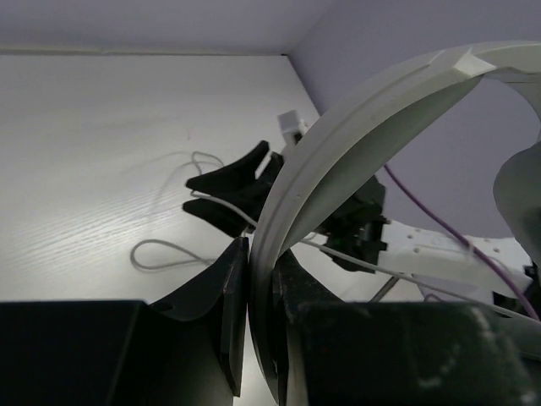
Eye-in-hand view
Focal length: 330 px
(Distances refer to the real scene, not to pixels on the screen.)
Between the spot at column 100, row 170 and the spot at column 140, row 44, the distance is twenty-nine centimetres.
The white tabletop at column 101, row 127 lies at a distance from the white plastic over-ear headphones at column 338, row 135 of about fifty-six centimetres.
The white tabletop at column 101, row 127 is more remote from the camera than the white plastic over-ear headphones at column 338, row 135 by forty-six centimetres.
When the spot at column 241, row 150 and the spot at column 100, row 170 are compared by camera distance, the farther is the spot at column 241, row 150.
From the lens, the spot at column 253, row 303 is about eleven centimetres away.
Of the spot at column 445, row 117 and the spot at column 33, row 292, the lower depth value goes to the spot at column 33, row 292.
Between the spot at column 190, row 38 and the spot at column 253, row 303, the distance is seventy-four centimetres.
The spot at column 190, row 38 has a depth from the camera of seventy-one centimetres.
